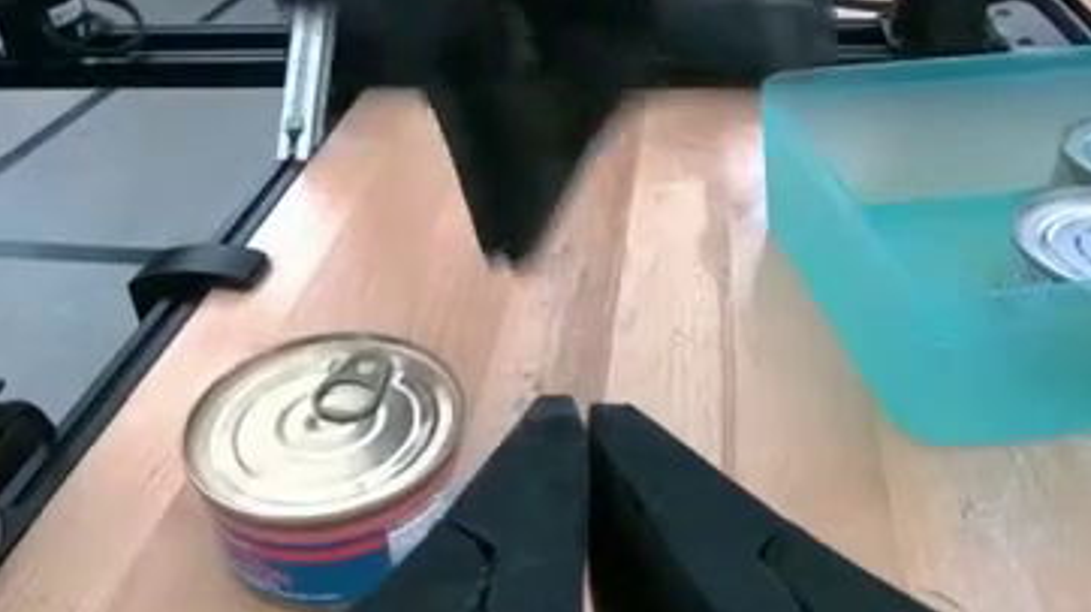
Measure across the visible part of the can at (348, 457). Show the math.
Physical size ≈ 8.0 cm
Opposite edges: (216, 521), (463, 402)
Size in pixels = √((463 - 216)² + (521 - 402)²) = 274 px
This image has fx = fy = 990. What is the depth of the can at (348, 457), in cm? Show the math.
Distance from the camera = focal length · physical size / size in pixels = 990 · 8.0 / 274 = 28.9 cm
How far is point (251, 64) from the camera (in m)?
0.660
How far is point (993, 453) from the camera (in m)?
0.321
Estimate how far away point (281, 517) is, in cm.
27.2
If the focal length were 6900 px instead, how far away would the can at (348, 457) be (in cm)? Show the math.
Distance from the camera = focal length · physical size / size in pixels = 6900 · 8.0 / 274 = 201.5 cm
